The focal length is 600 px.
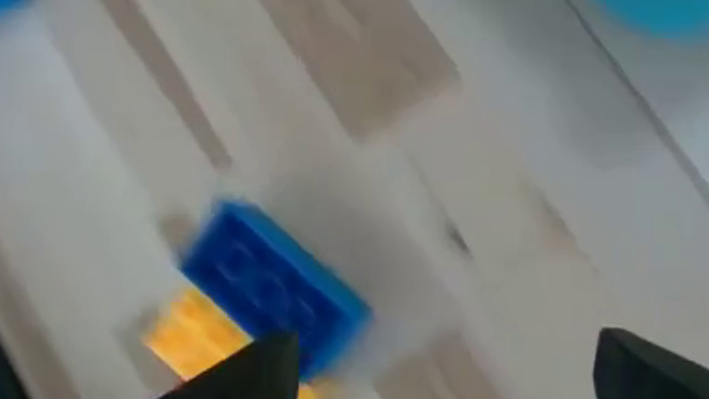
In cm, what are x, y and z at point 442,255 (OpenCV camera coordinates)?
(3.1, 2.0, 20.9)

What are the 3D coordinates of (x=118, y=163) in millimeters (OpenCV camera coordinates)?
(-98, -14, 257)

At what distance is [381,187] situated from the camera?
218 mm

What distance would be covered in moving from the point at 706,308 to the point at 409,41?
0.440 feet

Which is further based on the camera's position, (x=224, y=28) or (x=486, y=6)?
(x=224, y=28)

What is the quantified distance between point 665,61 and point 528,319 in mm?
94

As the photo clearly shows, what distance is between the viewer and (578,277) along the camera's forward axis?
19.3cm

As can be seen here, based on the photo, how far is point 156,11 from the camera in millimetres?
255

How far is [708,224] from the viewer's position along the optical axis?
0.593ft

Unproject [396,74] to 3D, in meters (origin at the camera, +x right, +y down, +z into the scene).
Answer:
(0.016, -0.045, 0.218)

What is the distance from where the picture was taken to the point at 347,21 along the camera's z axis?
0.226m

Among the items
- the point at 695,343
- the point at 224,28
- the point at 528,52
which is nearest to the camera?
the point at 695,343

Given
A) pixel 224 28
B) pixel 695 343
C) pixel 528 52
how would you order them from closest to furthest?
pixel 695 343 → pixel 528 52 → pixel 224 28

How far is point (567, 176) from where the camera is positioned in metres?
0.196

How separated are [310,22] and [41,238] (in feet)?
0.499

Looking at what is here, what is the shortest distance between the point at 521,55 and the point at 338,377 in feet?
0.434

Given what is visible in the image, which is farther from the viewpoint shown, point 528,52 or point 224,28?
point 224,28

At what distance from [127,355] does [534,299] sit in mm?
168

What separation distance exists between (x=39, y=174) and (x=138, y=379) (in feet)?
0.330

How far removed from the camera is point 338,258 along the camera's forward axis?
0.729 ft

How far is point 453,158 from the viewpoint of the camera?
20.9cm

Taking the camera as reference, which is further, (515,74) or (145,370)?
(145,370)

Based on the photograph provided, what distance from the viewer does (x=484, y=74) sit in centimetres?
20.8
